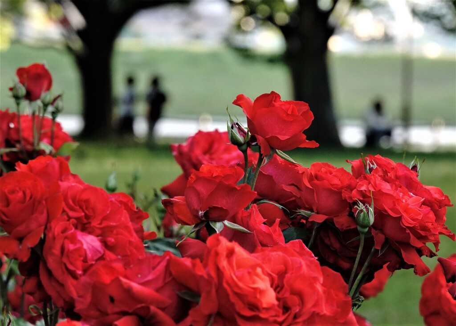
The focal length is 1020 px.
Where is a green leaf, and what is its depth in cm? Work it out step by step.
Pixel: (162, 246)
Endpoints: (144, 244), (178, 250)
Span in pixels = √((178 - 144)² + (250 - 244)²) = 35 px
True span ≈ 3.3 cm
Depth = focal length · true span / span in pixels = 1020 · 3.3 / 35 = 96.2 cm
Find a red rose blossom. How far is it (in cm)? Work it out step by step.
Pixel: (203, 156)
Endpoints: (162, 188), (249, 149)
Span in pixels = √((249 - 162)² + (188 - 149)²) = 95 px
True span ≈ 9.8 cm
Depth = focal length · true span / span in pixels = 1020 · 9.8 / 95 = 105.2 cm
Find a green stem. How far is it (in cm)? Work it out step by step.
Pixel: (20, 130)
Endpoints: (17, 99), (24, 158)
Span in pixels = √((24 - 17)² + (158 - 99)²) = 59 px
True span ≈ 6.4 cm
Depth = focal length · true span / span in pixels = 1020 · 6.4 / 59 = 110.6 cm
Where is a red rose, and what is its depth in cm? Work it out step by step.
Pixel: (401, 209)
Endpoints: (359, 160), (434, 254)
Span in pixels = √((434 - 359)² + (254 - 160)²) = 120 px
True span ≈ 9.8 cm
Depth = focal length · true span / span in pixels = 1020 · 9.8 / 120 = 83.3 cm
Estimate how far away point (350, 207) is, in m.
0.84
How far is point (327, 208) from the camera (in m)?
0.84
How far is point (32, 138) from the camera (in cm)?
113.2
